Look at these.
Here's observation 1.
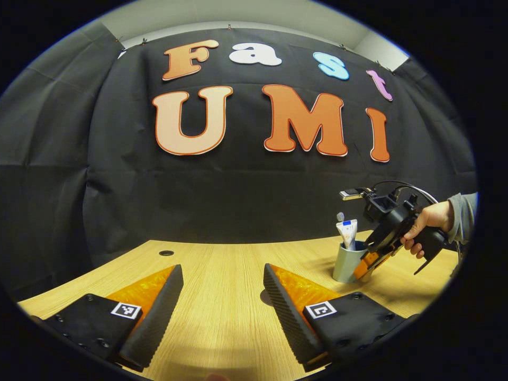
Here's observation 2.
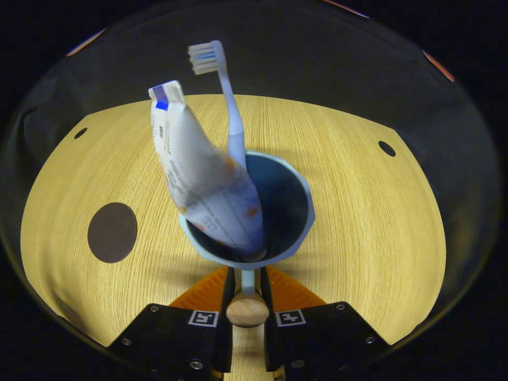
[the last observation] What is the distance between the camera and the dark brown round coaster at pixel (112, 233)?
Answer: 16.7 cm.
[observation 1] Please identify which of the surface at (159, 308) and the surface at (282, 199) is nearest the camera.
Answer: The surface at (159, 308).
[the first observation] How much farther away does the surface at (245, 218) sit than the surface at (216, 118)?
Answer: 8.7 cm.
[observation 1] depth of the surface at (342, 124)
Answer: 66.2 cm.
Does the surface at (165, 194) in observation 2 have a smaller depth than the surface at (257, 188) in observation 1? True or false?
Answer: True.
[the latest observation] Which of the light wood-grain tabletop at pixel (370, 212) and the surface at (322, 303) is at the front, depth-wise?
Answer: The surface at (322, 303).
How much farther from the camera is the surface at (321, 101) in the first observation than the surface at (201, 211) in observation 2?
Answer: 55.9 cm.
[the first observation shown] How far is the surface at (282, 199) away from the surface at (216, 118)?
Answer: 43.0 cm.
